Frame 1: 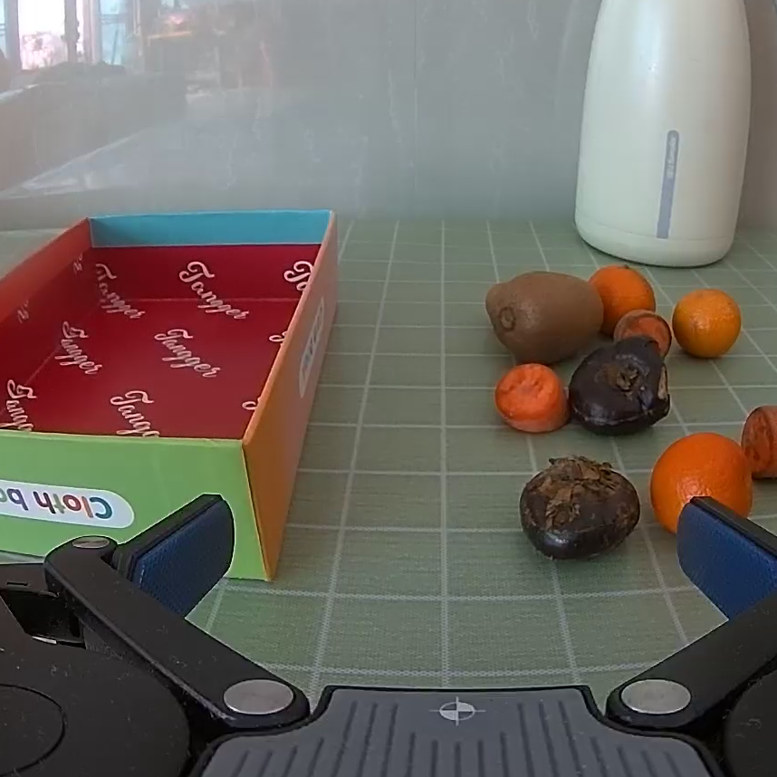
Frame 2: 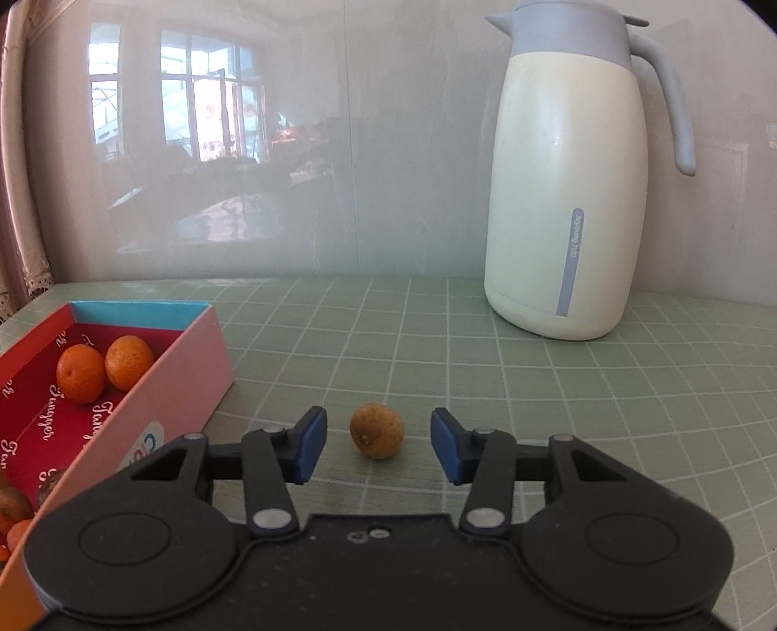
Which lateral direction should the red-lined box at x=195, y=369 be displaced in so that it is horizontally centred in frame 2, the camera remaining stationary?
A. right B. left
A. right
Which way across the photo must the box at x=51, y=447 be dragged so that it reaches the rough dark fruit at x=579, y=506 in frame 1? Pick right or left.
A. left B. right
B. right
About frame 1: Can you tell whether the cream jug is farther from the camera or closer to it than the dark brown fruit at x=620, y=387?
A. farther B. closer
A. farther
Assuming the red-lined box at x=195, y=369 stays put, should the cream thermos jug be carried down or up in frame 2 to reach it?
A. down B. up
A. down
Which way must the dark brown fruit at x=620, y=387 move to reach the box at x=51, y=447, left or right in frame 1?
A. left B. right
A. left
